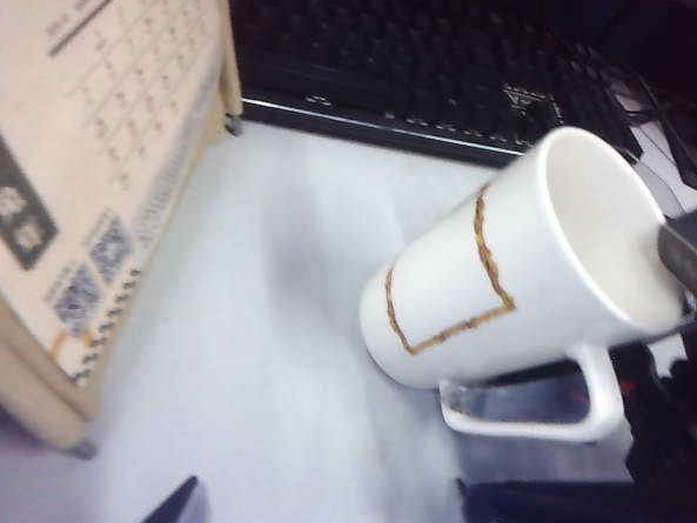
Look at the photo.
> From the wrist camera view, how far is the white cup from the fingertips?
0.097 m
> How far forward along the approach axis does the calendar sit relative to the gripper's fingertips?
0.105 m
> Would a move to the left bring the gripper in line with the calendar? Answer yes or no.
yes
